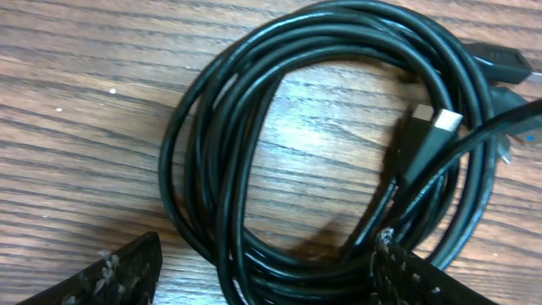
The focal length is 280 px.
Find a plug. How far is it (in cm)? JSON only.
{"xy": [503, 63], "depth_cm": 12.0}
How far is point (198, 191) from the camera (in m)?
0.105
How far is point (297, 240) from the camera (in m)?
0.116
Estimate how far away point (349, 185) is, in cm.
12.0
